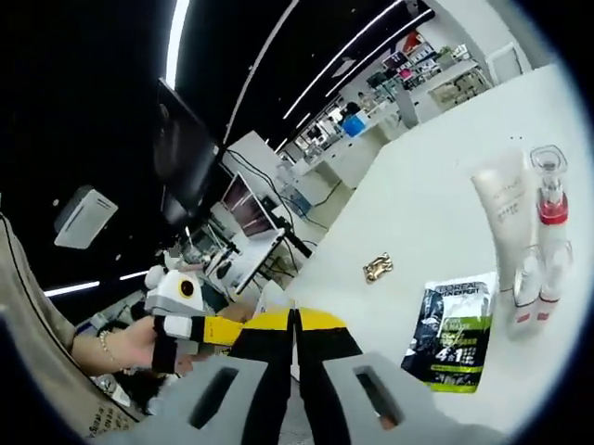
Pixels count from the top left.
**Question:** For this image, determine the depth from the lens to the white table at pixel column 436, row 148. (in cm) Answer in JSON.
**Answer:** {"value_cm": 51.3}

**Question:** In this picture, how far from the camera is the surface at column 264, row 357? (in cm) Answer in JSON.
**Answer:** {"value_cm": 6.0}

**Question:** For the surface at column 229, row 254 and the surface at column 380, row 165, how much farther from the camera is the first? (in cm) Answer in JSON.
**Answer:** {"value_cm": 53.4}

